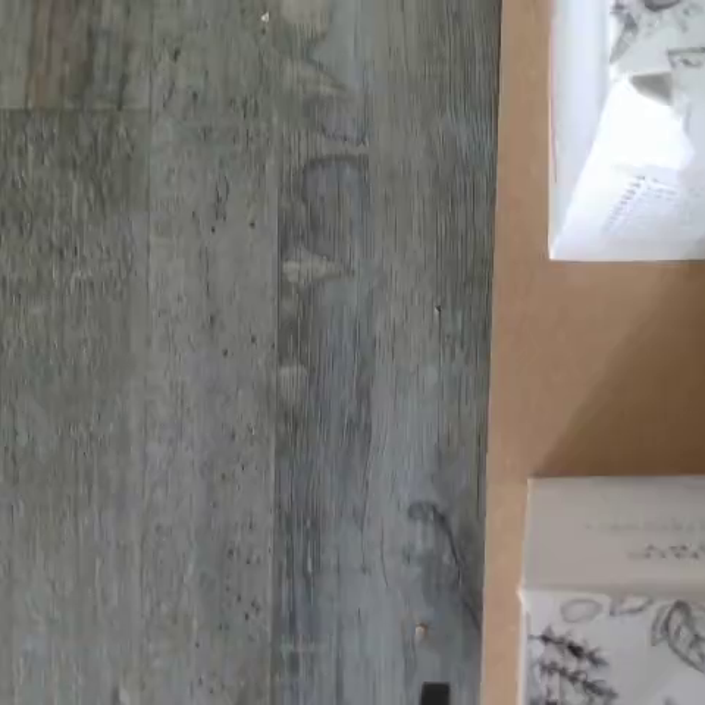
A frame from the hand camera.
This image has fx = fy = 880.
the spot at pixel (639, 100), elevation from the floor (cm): 24.9
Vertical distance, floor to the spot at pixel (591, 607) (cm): 25.8
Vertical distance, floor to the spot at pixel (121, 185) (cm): 0.0
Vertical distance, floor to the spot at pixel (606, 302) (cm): 7.3
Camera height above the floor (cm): 37.8
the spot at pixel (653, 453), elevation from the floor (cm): 7.4
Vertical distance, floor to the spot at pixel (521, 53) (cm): 7.2
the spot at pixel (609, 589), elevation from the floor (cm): 25.6
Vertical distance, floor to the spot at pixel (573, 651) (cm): 25.9
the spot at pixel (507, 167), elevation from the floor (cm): 7.0
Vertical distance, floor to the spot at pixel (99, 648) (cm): 0.0
